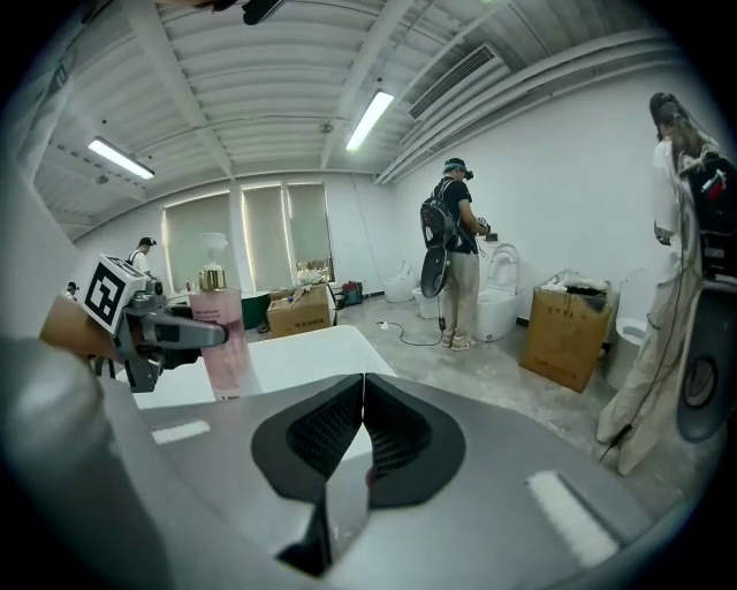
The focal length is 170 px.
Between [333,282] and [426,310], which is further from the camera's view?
[333,282]

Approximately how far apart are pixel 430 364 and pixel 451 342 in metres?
0.361

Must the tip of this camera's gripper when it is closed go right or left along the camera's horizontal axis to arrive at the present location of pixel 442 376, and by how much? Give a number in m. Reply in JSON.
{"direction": "right", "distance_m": 0.625}

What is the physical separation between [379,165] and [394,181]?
507 mm

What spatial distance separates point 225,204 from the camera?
262.7 centimetres

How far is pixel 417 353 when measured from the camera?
1.627m

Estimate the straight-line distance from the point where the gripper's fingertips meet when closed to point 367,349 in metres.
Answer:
0.680

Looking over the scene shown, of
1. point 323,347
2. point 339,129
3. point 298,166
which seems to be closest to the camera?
point 323,347

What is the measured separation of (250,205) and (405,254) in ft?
10.997

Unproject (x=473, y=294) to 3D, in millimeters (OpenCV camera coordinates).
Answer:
(945, 65, 1388)

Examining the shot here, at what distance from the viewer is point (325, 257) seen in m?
3.490

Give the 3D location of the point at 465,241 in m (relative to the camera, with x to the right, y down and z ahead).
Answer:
(0.815, -0.374, 1.291)

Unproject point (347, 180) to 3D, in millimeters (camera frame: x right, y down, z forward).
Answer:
(-406, -2253, 3330)

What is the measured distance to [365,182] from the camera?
135.87 inches

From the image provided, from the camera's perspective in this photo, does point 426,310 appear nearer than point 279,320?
No

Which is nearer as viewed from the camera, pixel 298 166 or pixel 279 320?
pixel 279 320

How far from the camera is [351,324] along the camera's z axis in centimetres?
252.2

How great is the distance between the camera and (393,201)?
145.22 inches

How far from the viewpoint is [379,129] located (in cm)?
212.5

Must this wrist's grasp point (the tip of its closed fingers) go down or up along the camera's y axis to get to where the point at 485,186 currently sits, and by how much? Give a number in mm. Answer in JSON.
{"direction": "up", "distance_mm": 1363}

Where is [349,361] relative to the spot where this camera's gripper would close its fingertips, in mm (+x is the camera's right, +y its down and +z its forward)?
(-68, 277, 629)

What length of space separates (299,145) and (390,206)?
222.3cm

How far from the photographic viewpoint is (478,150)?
67.23 inches

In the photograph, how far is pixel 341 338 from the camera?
0.913 metres

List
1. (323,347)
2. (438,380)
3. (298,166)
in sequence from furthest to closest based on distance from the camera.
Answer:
(298,166) → (438,380) → (323,347)

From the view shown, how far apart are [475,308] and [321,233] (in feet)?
9.839

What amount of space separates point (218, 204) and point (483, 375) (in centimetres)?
466.8
